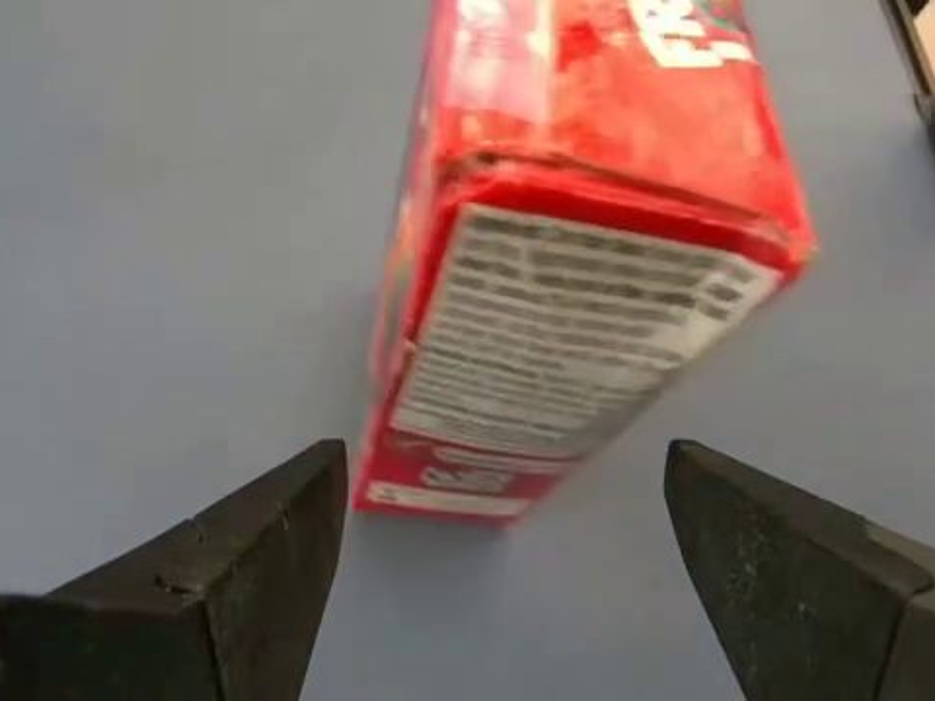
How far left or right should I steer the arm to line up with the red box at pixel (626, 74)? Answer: Right: 0.8 cm.
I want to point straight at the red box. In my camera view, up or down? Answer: Up.
